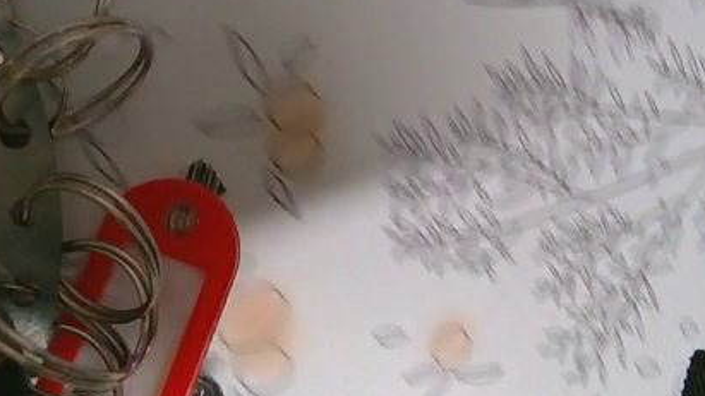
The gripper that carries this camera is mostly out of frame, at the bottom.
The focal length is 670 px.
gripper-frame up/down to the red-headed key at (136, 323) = 0.3 centimetres up
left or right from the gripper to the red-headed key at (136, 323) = Left
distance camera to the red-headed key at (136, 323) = 10.1 centimetres
